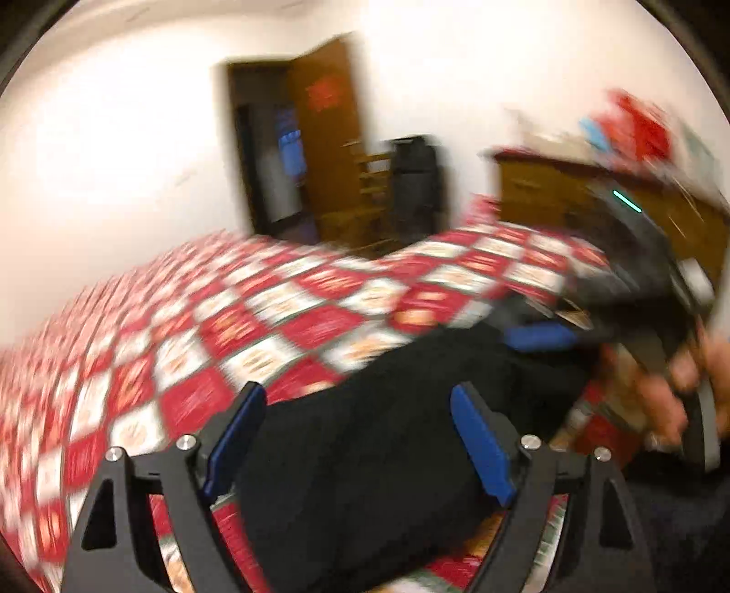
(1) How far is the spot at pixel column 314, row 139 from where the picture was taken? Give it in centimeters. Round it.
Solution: About 222 cm
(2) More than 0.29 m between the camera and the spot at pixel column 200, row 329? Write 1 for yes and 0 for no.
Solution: 1
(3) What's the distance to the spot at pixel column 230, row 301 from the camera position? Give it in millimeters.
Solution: About 492 mm
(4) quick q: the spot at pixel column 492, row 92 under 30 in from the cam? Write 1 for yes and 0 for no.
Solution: 0
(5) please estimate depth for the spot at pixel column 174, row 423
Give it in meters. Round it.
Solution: About 0.25 m
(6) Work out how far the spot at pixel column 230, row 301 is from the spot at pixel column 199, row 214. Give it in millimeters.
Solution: About 1903 mm
